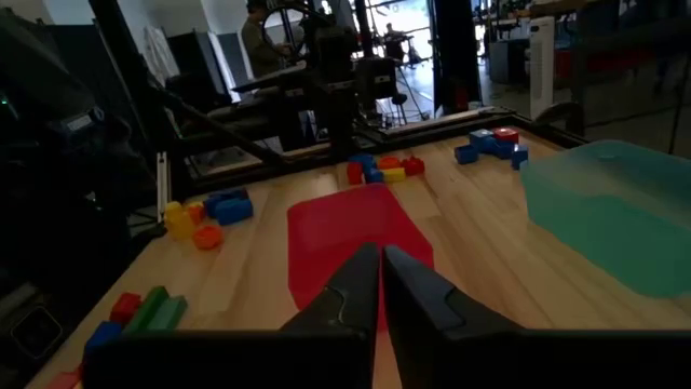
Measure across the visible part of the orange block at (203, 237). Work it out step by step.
True size ≈ 4.3 cm
Opposite edges: (193, 237), (222, 237)
Apparent size = 222 − 193 = 29 px
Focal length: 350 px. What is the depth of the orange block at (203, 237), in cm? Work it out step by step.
Depth = focal length × true size ÷ apparent size = 350 × 4.3 ÷ 29 = 51.9 cm
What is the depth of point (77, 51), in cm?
288.5
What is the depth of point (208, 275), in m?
0.463
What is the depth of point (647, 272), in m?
0.278
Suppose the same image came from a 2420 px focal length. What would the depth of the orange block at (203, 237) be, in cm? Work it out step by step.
Depth = focal length × true size ÷ apparent size = 2420 × 4.3 ÷ 29 = 358.8 cm
